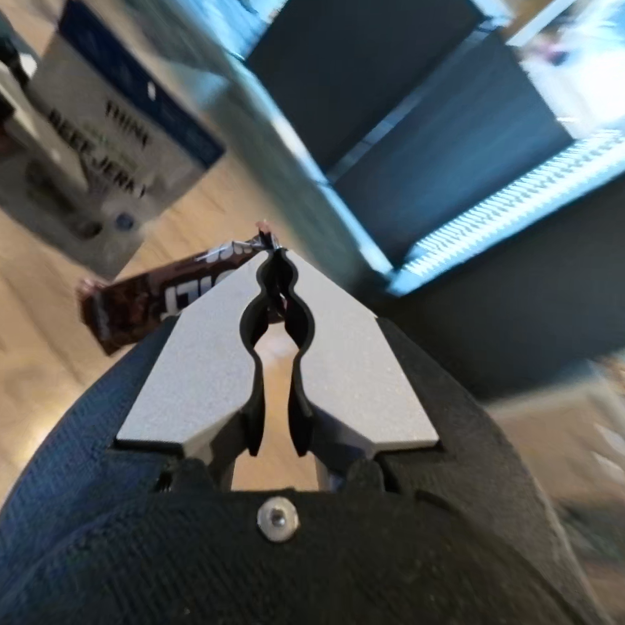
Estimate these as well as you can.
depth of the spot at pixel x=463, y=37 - 2.51 m.
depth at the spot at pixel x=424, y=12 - 2.60 m.
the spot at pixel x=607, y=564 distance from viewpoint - 2.24 m.
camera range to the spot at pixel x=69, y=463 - 0.06 m.
